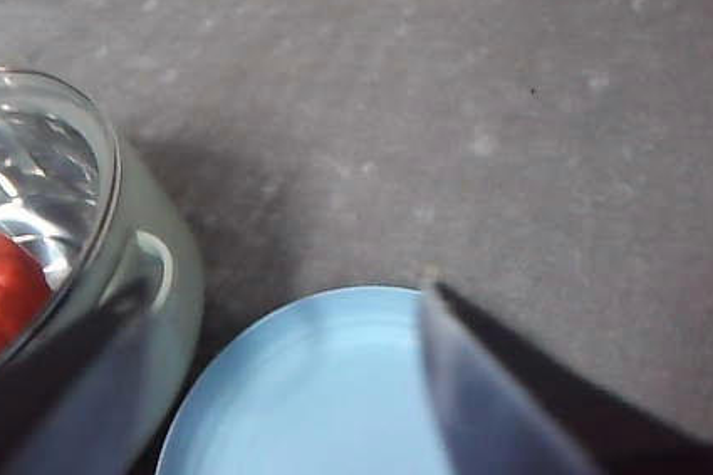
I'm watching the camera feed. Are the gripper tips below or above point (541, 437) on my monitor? Above
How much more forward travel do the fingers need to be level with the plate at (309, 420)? 20.5 cm
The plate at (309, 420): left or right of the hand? Right
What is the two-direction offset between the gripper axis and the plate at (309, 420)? 1.2 cm to the right, then 20.5 cm down
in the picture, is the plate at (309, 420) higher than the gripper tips No
